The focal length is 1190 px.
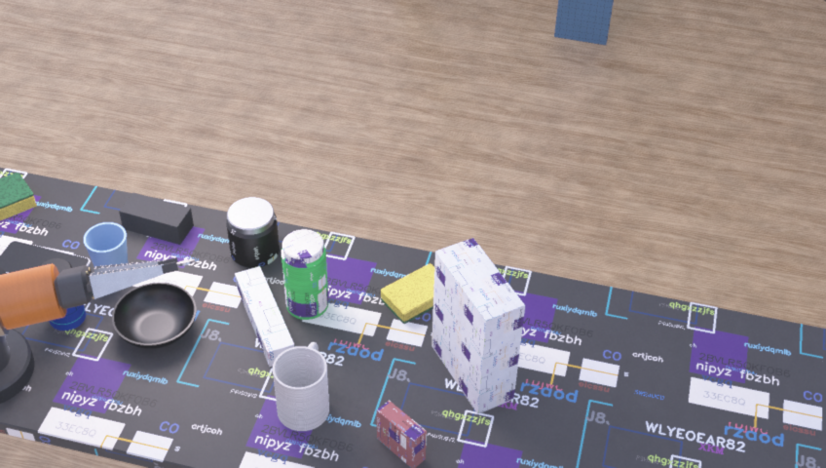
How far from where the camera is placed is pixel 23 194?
212.5cm

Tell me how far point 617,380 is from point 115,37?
246.4 centimetres

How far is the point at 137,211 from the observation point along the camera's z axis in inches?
81.94

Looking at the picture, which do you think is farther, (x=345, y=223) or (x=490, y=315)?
(x=345, y=223)

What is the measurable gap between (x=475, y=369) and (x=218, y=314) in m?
0.466

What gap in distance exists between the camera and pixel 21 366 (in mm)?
1848

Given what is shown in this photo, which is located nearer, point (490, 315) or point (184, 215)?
point (490, 315)

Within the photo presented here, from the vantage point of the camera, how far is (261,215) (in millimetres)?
2003

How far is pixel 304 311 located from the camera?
194.7 centimetres

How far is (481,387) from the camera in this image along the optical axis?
179.2 centimetres

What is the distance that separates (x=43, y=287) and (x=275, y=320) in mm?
487

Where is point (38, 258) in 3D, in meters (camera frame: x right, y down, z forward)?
(-0.646, 0.043, 2.047)

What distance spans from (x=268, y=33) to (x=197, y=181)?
722 mm

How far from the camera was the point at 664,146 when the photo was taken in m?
3.469

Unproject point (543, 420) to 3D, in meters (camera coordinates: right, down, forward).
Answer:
(0.201, 0.288, 1.832)

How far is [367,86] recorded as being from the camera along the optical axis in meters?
3.650

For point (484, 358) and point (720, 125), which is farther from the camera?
point (720, 125)
